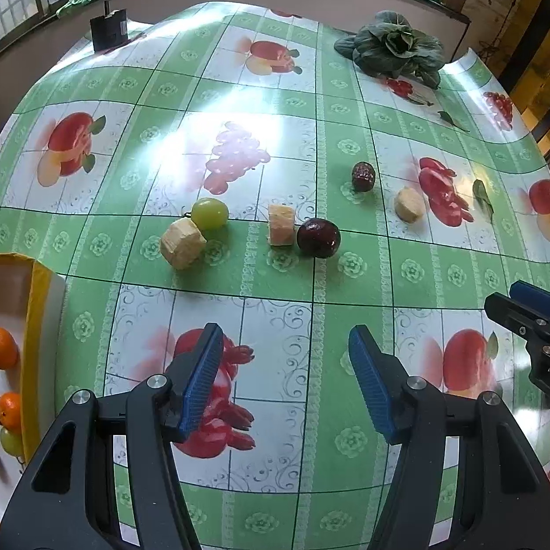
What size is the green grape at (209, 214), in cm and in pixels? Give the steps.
Physical span ≈ 2.7 cm
Opposite edges: (190, 214), (228, 214)
Apparent span = 228 - 190 = 38 px
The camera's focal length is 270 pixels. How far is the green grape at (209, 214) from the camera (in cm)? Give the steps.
Depth = focal length · physical span / apparent span = 270 · 2.7 / 38 = 19.2 cm
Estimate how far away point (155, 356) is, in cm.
16.1
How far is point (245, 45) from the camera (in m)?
0.284
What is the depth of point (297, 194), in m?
0.216
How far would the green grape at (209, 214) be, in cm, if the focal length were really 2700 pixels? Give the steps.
Depth = focal length · physical span / apparent span = 2700 · 2.7 / 38 = 191.8 cm
